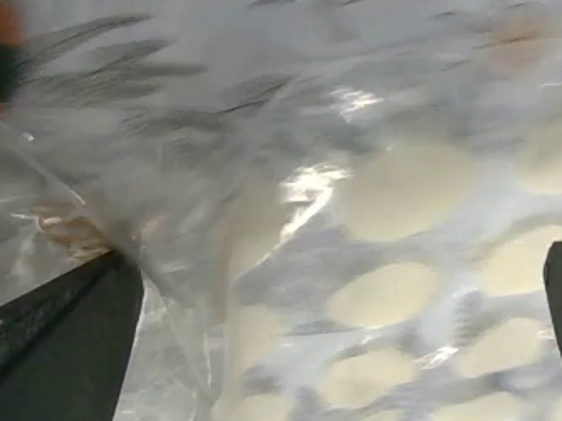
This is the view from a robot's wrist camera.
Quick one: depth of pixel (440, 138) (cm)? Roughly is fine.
15 cm
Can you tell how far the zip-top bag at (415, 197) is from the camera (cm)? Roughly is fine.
16 cm
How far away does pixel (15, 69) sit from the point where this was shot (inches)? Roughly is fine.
4 in
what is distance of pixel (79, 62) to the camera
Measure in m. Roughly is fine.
0.11 m
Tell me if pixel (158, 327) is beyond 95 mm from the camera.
yes
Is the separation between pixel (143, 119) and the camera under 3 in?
no
